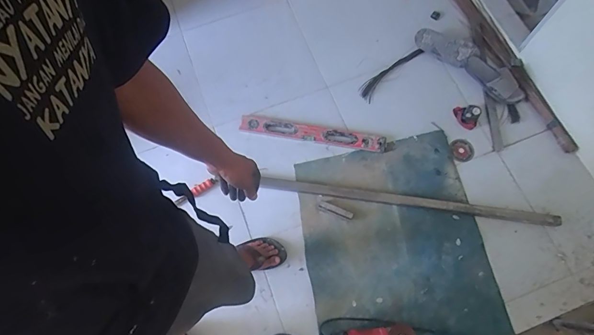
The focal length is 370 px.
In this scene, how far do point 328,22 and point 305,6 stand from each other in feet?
0.421

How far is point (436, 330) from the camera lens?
124.2 cm

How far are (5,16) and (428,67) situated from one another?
155.6 cm

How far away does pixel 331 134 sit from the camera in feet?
4.782

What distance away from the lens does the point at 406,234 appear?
134.8cm

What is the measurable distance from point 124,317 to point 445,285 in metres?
1.173

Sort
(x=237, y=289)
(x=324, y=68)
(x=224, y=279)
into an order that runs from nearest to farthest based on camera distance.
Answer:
(x=224, y=279) → (x=237, y=289) → (x=324, y=68)

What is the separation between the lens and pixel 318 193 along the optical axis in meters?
1.381

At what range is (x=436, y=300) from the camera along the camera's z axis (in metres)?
1.280

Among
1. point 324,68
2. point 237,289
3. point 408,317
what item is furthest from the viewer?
point 324,68

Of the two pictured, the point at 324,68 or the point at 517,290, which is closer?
the point at 517,290

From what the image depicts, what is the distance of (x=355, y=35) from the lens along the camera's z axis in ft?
5.822

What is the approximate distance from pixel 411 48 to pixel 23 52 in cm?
154.9

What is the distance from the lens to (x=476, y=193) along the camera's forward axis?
4.872 ft

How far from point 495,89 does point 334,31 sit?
755 millimetres

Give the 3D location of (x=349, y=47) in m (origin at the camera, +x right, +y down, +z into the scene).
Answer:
(0.242, -0.551, 1.705)

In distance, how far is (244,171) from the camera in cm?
70.0

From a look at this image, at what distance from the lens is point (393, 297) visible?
4.211 feet

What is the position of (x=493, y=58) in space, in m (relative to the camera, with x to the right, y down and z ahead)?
(0.810, -0.449, 1.522)

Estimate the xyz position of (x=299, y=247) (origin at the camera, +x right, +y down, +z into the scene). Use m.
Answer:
(0.010, 0.293, 1.349)

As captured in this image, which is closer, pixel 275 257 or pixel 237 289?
pixel 237 289

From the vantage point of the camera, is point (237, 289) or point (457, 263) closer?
point (237, 289)

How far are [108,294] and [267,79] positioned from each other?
4.439ft
